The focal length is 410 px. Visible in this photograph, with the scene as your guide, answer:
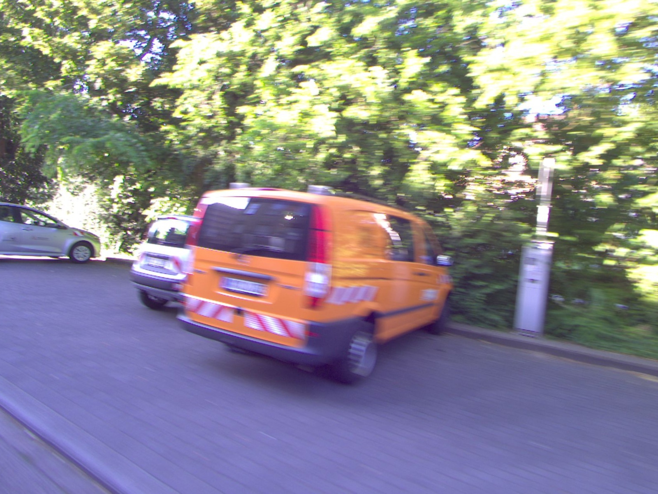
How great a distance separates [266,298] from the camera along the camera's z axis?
12.5ft

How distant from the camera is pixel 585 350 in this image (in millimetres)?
6339

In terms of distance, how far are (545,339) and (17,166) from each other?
24.3 meters

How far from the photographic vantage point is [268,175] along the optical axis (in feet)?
31.1

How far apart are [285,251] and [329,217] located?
0.80m

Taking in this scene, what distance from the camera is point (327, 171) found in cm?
931

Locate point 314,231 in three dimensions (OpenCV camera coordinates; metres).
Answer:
(-0.12, -0.13, 3.64)

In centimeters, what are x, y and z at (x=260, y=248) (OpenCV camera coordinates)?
(-71, 1, 424)

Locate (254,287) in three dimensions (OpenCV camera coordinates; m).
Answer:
(-0.69, 0.36, 3.83)

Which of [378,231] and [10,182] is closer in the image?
[378,231]

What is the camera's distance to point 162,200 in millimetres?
13273

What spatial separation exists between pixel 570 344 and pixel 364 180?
4.86 m

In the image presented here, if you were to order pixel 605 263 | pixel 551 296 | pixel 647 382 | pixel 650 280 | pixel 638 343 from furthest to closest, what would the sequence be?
pixel 551 296 > pixel 605 263 > pixel 650 280 > pixel 638 343 > pixel 647 382

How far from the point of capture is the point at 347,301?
12.8 feet

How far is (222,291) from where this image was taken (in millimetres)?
4071

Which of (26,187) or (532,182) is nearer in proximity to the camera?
(532,182)

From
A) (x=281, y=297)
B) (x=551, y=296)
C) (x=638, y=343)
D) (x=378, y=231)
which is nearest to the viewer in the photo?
(x=281, y=297)

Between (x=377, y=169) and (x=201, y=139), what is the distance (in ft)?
16.9

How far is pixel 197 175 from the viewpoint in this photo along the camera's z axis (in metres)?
12.6

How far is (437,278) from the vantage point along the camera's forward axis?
20.7ft

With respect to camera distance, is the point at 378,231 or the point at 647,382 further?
the point at 647,382

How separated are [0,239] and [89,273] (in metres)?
2.33

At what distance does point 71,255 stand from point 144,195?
3.23 m
